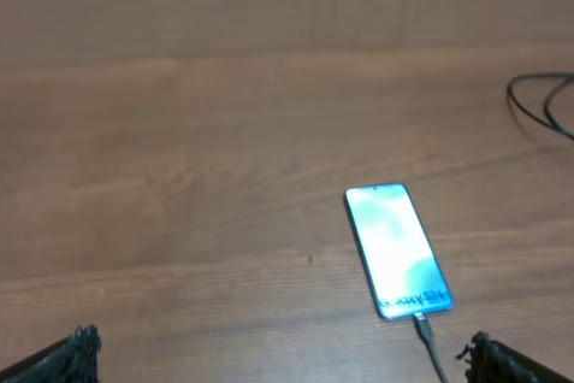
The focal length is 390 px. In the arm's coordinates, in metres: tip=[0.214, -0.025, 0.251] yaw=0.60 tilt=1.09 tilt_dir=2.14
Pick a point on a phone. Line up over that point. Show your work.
Phone: at (410, 290)
Where the gripper would land: below the picture
Error right in the picture ≈ 0.137 m
Error up in the picture ≈ 0.143 m
Picture right, in the arm's axes = (cos(yaw), sin(yaw)) = (cos(0.60), sin(0.60)) = (0.825, 0.565)
Picture up, in the arm's axes = (-sin(yaw), cos(yaw)) = (-0.565, 0.825)
Move = error right * picture right + error up * picture up = 0.137 * (0.825, 0.565) + 0.143 * (-0.565, 0.825) = (0.032, 0.195) m
Target = tip + move = (0.214, -0.025) + (0.032, 0.195) = (0.246, 0.170) m
Length of the move = sqrt(0.032^2 + 0.195^2) = 0.198 m
Lined up before moving (within 0.02 m)? 0.198 >= 0.02, so no
